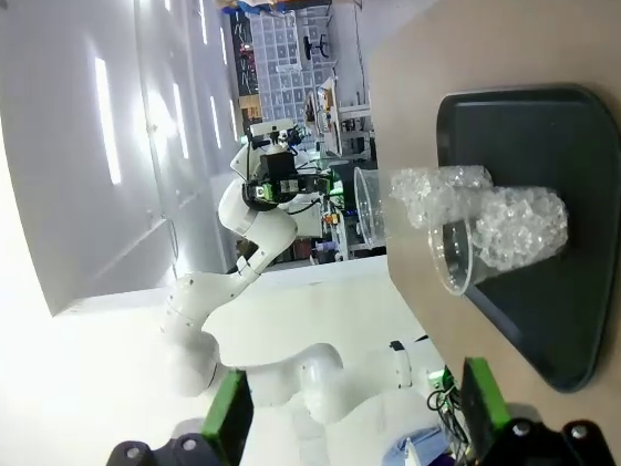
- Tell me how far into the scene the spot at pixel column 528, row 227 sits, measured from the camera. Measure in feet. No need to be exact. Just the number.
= 1
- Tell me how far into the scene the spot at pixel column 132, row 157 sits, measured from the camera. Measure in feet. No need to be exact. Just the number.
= 11
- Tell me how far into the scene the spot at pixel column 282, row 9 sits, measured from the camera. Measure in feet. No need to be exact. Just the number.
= 13
